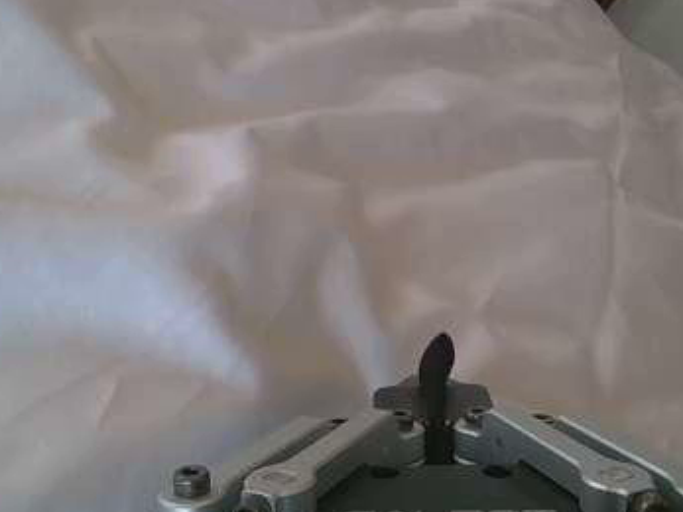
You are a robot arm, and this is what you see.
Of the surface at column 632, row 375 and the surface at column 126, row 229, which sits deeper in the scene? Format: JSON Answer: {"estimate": "surface at column 632, row 375"}
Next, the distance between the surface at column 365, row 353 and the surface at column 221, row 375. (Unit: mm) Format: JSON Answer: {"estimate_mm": 53}
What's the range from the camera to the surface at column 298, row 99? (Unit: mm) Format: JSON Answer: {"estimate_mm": 363}
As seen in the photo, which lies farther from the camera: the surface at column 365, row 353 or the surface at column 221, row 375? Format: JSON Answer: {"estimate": "surface at column 365, row 353"}
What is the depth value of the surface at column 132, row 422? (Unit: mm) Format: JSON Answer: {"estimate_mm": 155}
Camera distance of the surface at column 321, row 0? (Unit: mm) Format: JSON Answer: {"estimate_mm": 469}
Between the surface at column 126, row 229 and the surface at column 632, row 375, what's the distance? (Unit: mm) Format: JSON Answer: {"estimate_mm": 227}
